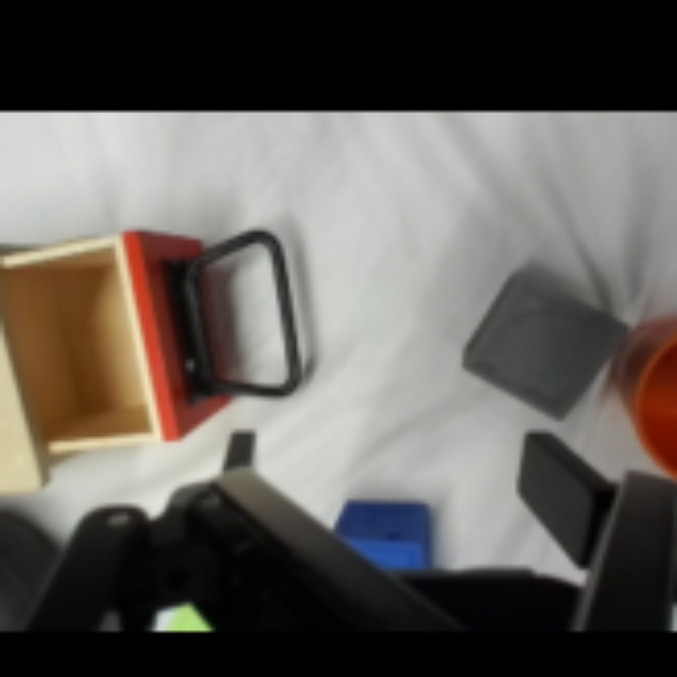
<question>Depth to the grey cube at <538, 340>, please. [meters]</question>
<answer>0.278</answer>
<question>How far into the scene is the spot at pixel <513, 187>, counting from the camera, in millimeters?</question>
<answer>301</answer>
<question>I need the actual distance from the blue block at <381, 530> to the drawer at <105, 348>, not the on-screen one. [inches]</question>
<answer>9.4</answer>
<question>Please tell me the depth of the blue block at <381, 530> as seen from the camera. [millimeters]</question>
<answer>303</answer>
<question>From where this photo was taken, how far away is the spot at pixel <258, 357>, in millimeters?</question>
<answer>343</answer>
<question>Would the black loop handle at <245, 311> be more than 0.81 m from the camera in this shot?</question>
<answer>no</answer>
